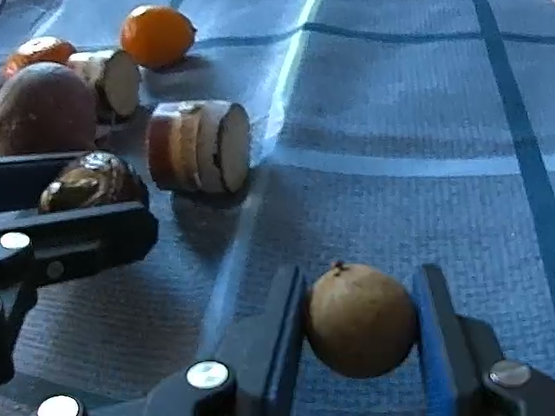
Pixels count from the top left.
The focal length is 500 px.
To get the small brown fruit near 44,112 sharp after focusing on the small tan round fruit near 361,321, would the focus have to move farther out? yes
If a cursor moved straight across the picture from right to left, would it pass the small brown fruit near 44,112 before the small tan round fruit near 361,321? no
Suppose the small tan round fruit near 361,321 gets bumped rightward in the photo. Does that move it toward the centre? no
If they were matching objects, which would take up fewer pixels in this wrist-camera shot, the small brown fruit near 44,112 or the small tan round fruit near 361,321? the small brown fruit
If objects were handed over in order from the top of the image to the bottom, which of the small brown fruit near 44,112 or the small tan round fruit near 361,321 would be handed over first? the small brown fruit
